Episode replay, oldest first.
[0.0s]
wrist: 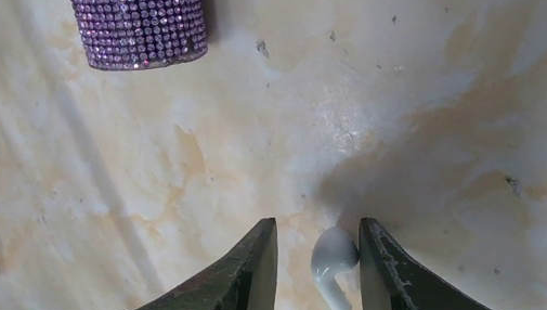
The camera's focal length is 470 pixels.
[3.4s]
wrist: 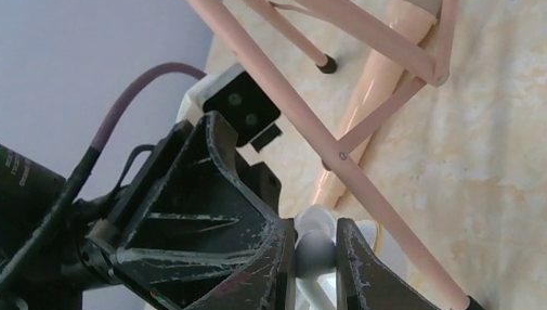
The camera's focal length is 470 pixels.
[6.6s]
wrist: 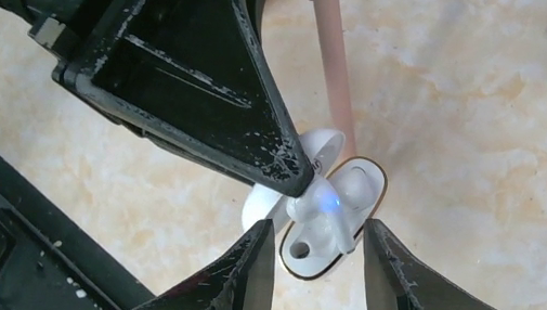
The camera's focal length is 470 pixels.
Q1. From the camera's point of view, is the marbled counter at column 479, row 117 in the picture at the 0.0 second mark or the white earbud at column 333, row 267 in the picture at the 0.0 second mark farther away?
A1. the white earbud

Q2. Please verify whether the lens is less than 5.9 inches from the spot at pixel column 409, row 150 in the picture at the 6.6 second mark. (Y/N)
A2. N

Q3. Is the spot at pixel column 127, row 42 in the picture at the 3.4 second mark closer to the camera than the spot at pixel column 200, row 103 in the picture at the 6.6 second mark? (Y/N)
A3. N

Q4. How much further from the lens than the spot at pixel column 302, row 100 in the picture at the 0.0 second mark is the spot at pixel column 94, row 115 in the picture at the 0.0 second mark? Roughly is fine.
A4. approximately 3 inches

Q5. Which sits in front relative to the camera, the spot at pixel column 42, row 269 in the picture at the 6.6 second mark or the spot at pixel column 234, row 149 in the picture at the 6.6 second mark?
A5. the spot at pixel column 234, row 149 in the picture at the 6.6 second mark

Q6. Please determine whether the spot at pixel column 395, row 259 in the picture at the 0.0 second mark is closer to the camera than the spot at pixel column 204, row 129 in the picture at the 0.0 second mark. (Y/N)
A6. Y

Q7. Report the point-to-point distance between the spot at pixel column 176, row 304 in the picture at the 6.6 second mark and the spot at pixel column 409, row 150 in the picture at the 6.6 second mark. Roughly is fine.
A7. approximately 11 inches

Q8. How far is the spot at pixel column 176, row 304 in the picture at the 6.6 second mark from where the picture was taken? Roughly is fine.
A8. approximately 3 inches

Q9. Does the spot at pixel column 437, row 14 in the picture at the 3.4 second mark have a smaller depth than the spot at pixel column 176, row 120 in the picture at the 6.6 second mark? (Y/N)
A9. N

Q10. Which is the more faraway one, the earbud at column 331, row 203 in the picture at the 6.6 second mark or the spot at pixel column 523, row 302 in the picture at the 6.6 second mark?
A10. the spot at pixel column 523, row 302 in the picture at the 6.6 second mark

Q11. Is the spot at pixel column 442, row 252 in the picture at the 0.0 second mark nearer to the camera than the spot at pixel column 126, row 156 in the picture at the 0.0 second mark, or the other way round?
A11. the spot at pixel column 442, row 252 in the picture at the 0.0 second mark

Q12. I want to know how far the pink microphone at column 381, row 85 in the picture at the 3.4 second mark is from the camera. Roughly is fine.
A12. approximately 17 inches

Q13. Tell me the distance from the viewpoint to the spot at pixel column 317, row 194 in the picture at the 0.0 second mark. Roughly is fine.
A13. approximately 6 inches

